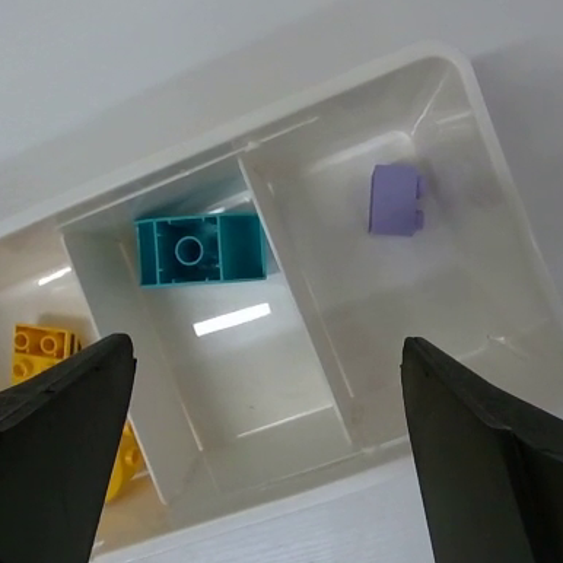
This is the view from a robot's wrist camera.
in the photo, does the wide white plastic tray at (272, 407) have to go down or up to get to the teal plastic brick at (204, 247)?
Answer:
up
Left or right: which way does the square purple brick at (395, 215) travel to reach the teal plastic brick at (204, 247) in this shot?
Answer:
left
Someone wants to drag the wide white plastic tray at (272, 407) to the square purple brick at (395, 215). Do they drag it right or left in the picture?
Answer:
right
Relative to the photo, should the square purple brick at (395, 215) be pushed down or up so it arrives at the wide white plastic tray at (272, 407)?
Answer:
down
